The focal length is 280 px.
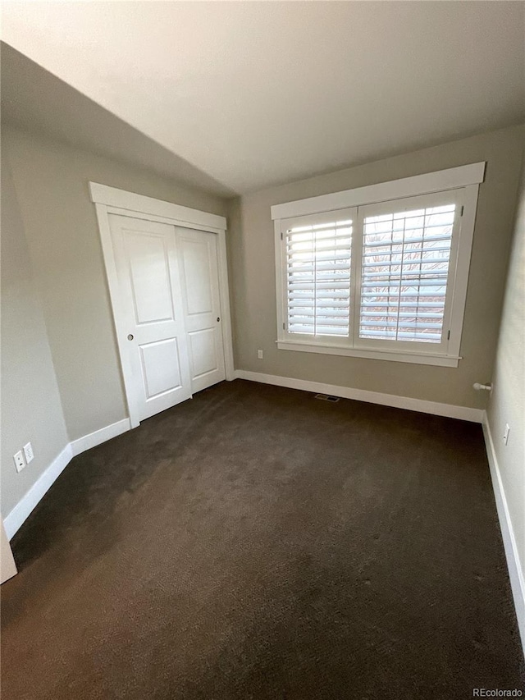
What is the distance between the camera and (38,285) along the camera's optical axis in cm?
205

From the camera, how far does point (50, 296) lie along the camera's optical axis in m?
2.13

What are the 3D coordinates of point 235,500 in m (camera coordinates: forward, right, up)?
(1.77, -0.17, -0.97)

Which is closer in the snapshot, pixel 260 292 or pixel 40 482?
pixel 40 482

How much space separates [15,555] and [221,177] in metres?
3.35

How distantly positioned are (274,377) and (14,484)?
273 cm

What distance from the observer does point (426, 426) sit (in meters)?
2.55

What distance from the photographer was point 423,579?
1262 mm

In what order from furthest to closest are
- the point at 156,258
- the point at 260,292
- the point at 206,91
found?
the point at 260,292
the point at 156,258
the point at 206,91

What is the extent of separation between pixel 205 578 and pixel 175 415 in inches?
73.0

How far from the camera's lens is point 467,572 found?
1.29 m

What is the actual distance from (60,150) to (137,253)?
0.88 m

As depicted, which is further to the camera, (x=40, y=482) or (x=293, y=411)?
(x=293, y=411)

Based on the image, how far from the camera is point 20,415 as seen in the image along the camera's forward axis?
5.74ft

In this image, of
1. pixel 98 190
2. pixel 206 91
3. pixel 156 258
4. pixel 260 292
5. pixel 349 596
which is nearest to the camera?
pixel 349 596

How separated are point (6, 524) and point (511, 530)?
2.66m

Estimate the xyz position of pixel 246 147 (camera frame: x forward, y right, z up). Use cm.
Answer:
(229, -13, 168)

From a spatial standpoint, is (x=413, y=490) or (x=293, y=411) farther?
(x=293, y=411)

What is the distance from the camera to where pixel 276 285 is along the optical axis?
11.3 feet

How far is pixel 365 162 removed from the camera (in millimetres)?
2666

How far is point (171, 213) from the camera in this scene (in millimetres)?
2914

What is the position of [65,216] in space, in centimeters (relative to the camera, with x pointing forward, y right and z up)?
(216, -154, 105)

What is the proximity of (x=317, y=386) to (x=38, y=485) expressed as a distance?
2731 millimetres
